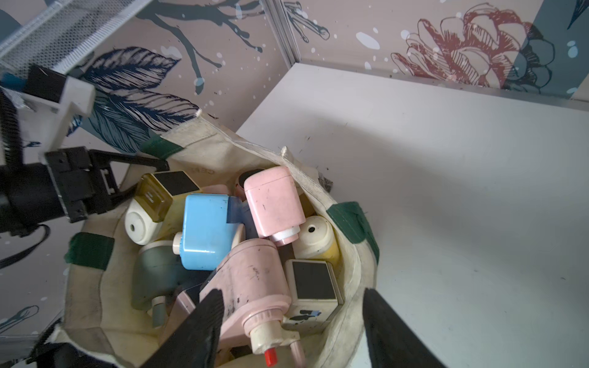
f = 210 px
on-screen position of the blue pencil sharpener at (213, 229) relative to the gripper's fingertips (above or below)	above
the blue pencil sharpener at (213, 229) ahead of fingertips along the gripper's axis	12.2cm
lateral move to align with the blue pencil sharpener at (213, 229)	9.0cm left
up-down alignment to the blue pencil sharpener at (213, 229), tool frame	6.0cm down
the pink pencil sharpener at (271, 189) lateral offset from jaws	2.2cm left
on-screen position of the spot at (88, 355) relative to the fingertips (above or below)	below
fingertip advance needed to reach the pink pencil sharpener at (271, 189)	10.7cm
